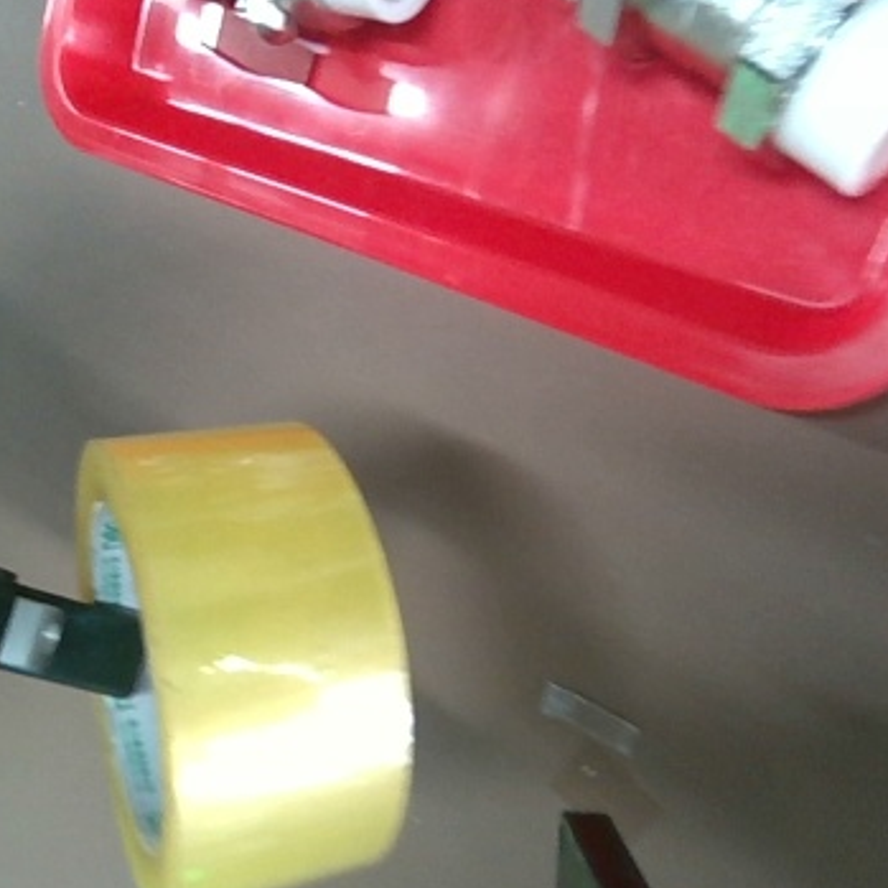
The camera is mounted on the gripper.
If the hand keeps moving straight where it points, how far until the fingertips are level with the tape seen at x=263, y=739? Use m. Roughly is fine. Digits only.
0.04
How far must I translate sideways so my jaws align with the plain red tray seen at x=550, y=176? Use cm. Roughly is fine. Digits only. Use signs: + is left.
-7
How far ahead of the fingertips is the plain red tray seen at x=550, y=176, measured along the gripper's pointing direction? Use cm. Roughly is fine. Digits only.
14
